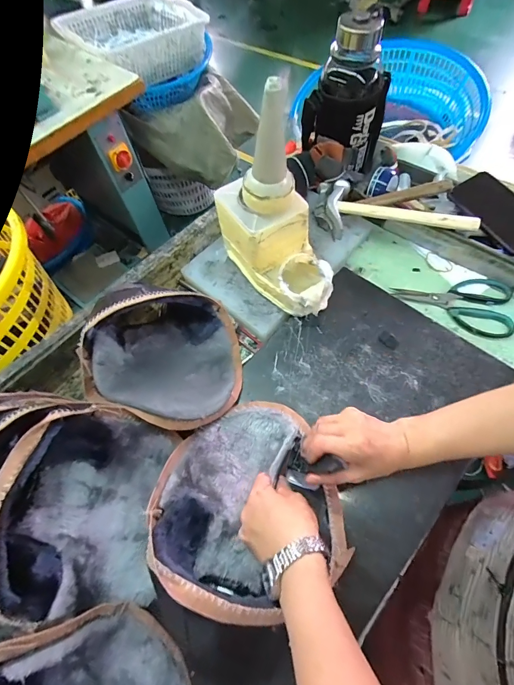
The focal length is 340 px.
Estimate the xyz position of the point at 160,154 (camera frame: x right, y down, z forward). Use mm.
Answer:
(-374, -733, 1314)

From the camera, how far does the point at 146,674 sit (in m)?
0.33

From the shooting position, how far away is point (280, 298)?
1.711 ft

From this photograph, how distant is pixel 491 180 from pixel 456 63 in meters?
0.68

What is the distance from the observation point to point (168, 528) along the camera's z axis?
339 mm

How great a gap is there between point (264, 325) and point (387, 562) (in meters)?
0.34

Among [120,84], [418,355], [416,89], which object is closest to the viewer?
[418,355]

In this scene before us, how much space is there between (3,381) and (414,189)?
2.255 feet

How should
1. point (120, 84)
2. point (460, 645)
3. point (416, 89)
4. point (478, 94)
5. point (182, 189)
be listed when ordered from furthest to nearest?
point (182, 189), point (416, 89), point (120, 84), point (478, 94), point (460, 645)

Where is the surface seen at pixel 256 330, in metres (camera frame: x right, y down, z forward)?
(-0.001, -0.019, 0.536)

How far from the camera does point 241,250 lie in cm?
52.8

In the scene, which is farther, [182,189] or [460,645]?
[182,189]

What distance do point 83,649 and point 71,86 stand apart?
4.334 feet

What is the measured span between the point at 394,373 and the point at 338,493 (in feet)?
0.59

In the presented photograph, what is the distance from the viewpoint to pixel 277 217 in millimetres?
473

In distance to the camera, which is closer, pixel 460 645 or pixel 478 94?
pixel 460 645

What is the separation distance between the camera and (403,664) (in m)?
0.46

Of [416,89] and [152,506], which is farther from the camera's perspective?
[416,89]

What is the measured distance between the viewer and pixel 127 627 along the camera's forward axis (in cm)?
34.5

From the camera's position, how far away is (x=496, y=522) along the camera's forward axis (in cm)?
40.6

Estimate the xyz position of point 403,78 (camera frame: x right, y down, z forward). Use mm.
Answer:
(494, -888, 1124)

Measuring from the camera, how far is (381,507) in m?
0.41

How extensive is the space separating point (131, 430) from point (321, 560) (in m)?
0.26
